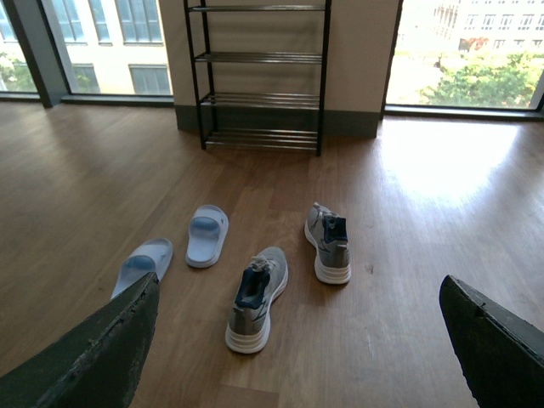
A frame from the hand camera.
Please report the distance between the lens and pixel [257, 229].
Pixel [257, 229] sits about 99.4 centimeters away.
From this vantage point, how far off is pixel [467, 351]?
Maybe 8.7 centimeters.
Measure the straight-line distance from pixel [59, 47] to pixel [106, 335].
They're about 255.8 centimeters apart.
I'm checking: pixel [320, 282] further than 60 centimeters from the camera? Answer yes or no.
yes
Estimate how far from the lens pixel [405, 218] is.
The depth is 104.1 centimeters.
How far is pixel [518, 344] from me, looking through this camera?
Pixel [518, 344] sits about 7.2 centimeters away.
